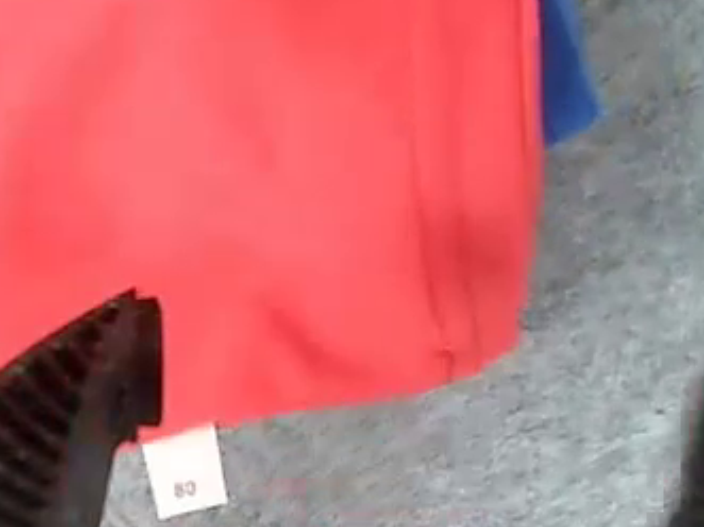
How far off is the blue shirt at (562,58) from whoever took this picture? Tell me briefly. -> Approximately 18.7 cm.
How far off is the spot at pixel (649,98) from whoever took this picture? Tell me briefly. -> Approximately 23.5 cm.
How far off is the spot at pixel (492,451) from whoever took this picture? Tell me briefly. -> Approximately 26.7 cm.
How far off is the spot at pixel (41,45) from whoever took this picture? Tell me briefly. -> Approximately 16.8 cm.
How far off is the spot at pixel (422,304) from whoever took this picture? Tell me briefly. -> Approximately 19.3 cm.
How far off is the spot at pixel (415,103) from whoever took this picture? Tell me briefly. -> Approximately 17.6 cm.
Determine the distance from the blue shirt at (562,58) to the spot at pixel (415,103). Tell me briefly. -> Just about 3.1 cm.
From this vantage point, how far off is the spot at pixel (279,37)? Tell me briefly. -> 17.2 cm or so.
